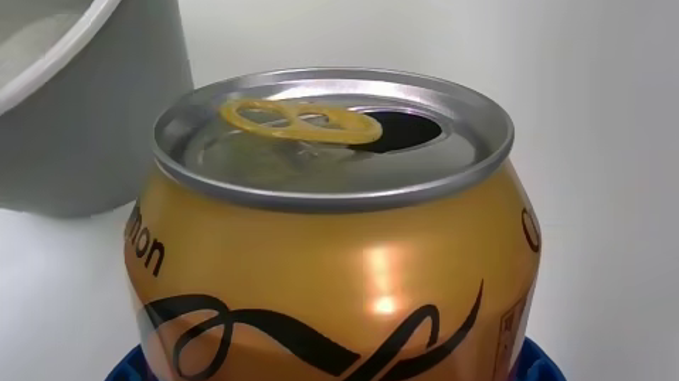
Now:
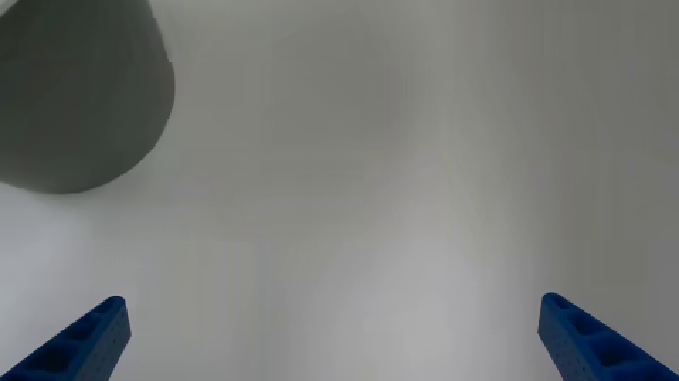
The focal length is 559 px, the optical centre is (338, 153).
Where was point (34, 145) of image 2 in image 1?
[38, 184]
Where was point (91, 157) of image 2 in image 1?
[97, 192]
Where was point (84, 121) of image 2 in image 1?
[97, 164]
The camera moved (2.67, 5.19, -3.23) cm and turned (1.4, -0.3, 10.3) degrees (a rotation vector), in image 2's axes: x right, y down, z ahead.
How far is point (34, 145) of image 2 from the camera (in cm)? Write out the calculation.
Same point in image 1: (38, 184)
Lens distortion: small
Corrected for the turn = (38, 184) rotated by (-1.4, 0.3, -10.3) degrees = (52, 250)
Shift in y = 250 − 145 = 105 px
Pixels from centre = 250 − 153 = 97 px
Depth = (focal length × move down − pixels from centre × move ahead) ÷ shift = (559 × 5.19 − 97 × (-3.23)) ÷ 105 = (2901.21 − (-313.31)) ÷ 105 = 3214.52 ÷ 105 = 30.6 cm
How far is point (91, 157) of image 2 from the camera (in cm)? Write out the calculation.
Same point in image 1: (97, 192)
Lens distortion: small
Corrected for the turn = (97, 192) rotated by (-1.4, 0.3, -10.3) degrees = (112, 248)
Shift in y = 248 − 157 = 91 px
Pixels from centre = 248 − 153 = 95 px
Depth = (focal length × move down − pixels from centre × move ahead) ÷ shift = (559 × 5.19 − 95 × (-3.23)) ÷ 91 = (2901.21 − (-306.85)) ÷ 91 = 3208.06 ÷ 91 = 35.3 cm
